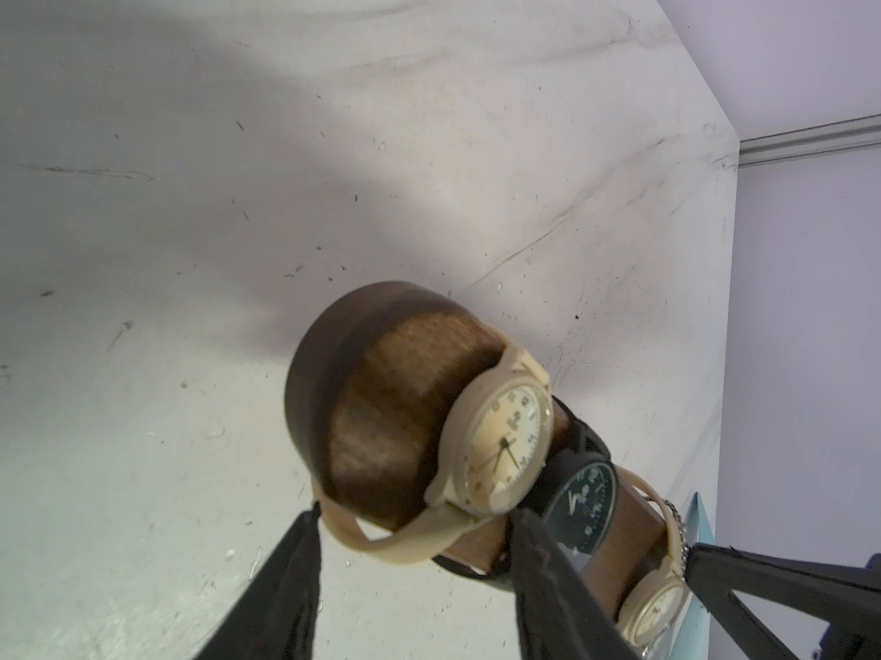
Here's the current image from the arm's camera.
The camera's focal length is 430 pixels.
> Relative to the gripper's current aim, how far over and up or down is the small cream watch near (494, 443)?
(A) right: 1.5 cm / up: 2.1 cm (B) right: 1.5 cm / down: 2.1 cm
(A)
